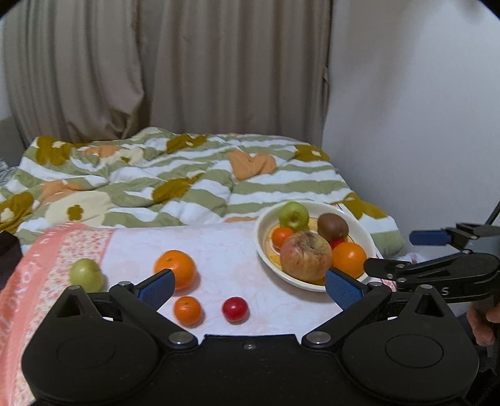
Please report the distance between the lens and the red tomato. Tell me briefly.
Depth: 26.4cm.
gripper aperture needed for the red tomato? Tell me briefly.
Close to 3.1cm.
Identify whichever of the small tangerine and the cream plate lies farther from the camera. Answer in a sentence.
The cream plate lies farther out.
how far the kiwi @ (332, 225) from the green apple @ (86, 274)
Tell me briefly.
Just about 38.1cm.
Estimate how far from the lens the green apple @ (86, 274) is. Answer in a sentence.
Its depth is about 25.5cm.
